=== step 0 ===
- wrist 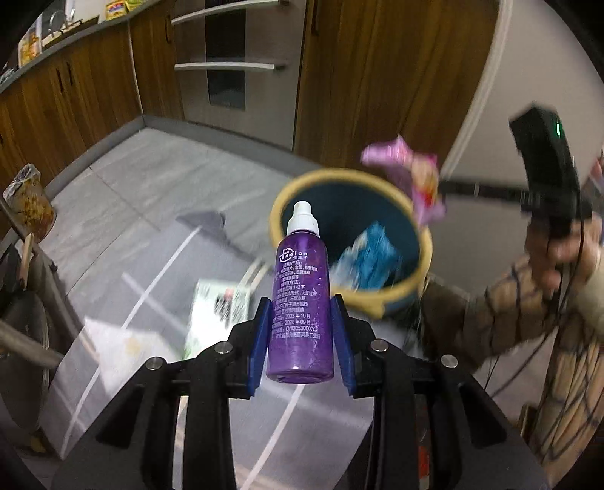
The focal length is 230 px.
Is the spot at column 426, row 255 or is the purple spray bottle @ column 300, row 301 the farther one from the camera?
the spot at column 426, row 255
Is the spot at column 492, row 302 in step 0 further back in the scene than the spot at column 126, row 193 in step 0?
no
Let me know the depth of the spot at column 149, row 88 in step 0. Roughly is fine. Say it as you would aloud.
eighty-one centimetres
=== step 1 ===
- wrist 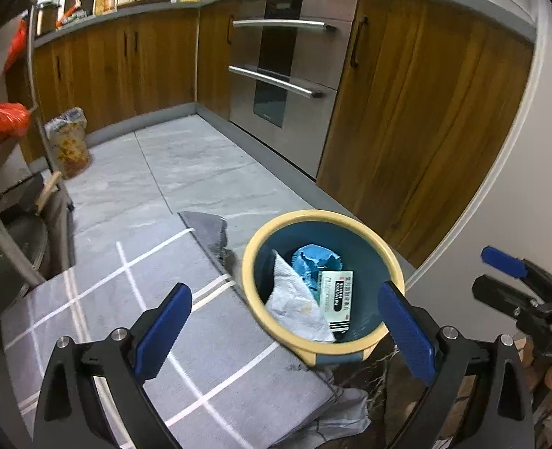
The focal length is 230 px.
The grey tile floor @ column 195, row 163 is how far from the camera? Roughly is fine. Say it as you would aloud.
ninety-seven centimetres
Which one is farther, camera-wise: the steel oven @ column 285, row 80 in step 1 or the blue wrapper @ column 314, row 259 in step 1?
the steel oven
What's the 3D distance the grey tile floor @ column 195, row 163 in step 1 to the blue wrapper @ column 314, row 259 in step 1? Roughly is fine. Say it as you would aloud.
seventy-six centimetres
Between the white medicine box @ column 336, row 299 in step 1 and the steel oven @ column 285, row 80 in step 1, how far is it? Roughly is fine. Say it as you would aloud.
sixty-seven centimetres
